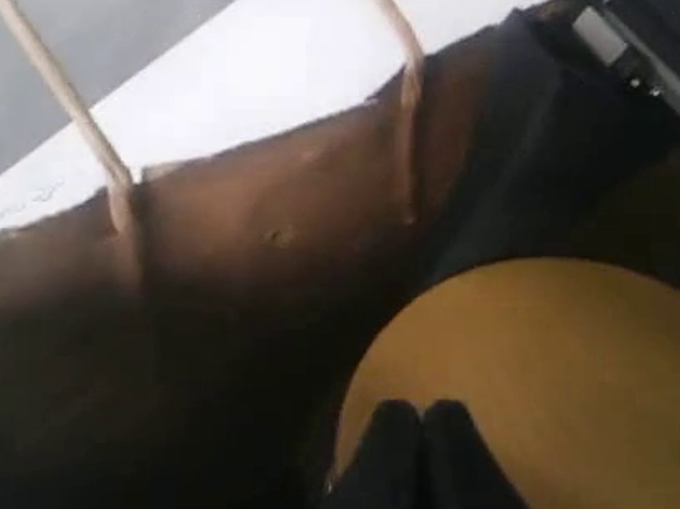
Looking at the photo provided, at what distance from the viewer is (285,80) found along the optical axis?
62.9 cm

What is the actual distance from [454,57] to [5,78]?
19.91 inches

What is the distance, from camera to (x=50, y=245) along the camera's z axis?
0.606 ft

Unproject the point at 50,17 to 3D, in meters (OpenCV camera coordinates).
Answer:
(-0.218, -0.180, 0.641)

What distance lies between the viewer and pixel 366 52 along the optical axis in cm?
65.0

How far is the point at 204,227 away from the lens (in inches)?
8.30

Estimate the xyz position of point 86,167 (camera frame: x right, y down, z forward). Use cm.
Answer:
(-17.8, -6.2, 59.6)

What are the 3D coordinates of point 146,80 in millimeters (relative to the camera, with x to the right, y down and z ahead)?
(-147, -134, 639)

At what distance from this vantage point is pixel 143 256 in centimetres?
20.6

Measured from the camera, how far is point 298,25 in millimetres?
679

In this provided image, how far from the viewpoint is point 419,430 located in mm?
105

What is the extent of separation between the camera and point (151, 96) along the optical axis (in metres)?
0.624

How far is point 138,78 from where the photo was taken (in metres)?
0.641

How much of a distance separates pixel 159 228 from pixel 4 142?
0.509 metres

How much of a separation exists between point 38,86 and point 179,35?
6.22 inches

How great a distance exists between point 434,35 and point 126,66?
27.8 centimetres
